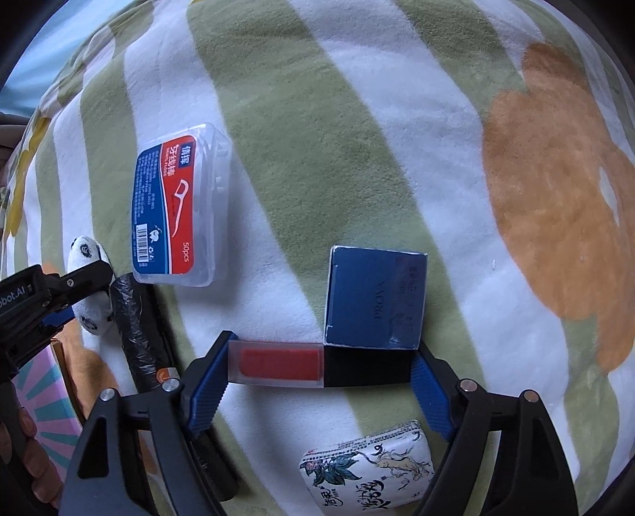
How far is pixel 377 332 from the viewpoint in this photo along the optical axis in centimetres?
8.9

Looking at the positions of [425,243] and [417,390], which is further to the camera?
[425,243]

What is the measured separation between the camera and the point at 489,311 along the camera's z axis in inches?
4.36

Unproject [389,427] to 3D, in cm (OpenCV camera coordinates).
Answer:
(4.2, 9.1, 11.6)

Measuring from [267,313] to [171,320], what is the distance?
7.0cm

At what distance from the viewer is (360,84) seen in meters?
0.12

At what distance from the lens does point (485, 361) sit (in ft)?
0.36

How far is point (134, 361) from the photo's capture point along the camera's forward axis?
0.12m

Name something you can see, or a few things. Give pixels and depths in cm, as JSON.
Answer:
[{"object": "red-and-black tube", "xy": [317, 366], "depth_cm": 9.9}]

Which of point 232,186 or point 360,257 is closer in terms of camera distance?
point 360,257

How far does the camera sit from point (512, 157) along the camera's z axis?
0.356ft

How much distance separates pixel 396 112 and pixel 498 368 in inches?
6.60

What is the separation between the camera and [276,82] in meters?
0.12

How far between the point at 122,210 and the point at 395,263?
7.98 inches

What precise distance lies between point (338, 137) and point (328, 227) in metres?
0.06

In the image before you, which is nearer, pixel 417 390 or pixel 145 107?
pixel 417 390

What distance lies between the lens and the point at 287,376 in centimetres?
9.9

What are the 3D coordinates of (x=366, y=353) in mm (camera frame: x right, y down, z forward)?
(21, 35, 99)
